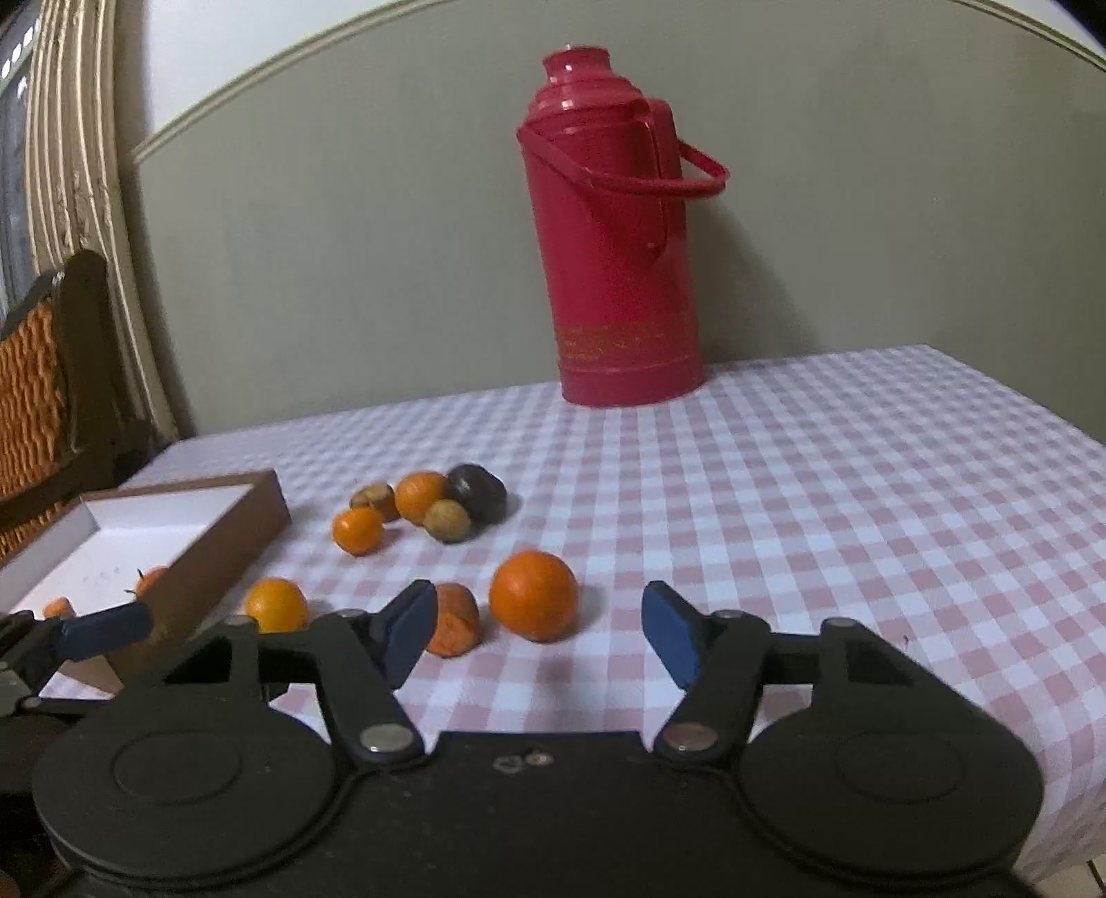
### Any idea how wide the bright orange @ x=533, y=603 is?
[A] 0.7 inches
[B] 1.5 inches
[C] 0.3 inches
[B] 1.5 inches

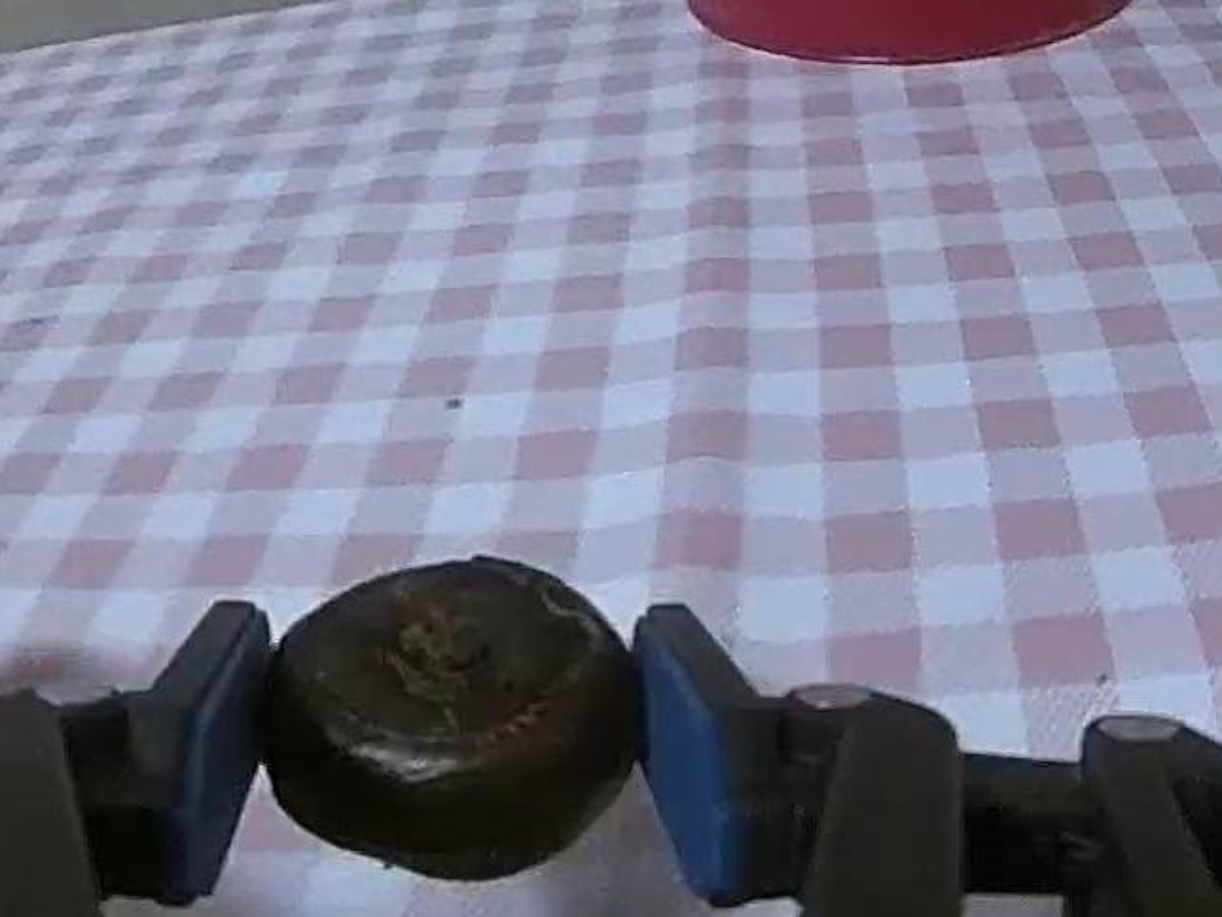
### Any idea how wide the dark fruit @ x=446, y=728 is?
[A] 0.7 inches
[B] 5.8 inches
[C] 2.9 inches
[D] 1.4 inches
[D] 1.4 inches

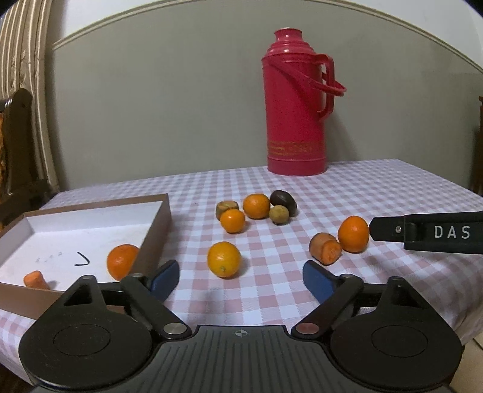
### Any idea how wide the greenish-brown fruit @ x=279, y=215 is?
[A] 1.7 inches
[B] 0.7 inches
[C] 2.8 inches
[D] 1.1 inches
[D] 1.1 inches

